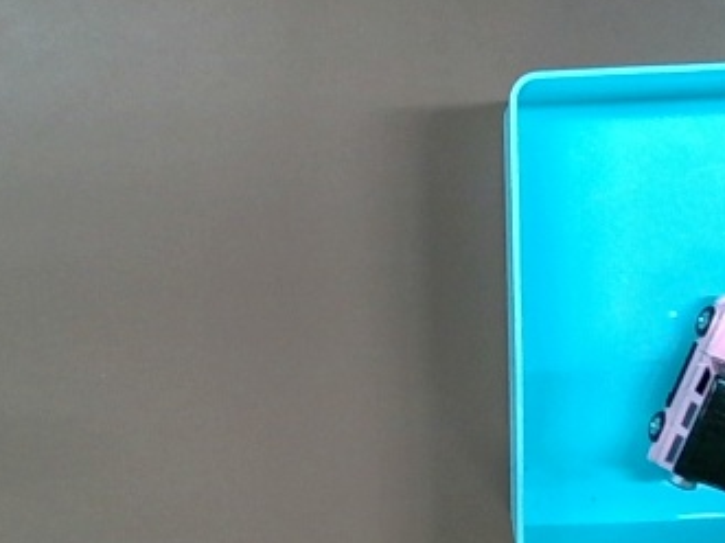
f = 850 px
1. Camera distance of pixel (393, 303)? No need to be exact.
Approximately 58 centimetres.
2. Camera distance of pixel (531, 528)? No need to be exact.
Approximately 59 centimetres.
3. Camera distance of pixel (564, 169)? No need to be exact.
Approximately 56 centimetres.
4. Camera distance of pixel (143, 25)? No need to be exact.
Approximately 56 centimetres.
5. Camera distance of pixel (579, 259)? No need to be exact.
Approximately 57 centimetres.
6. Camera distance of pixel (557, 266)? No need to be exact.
Approximately 57 centimetres.
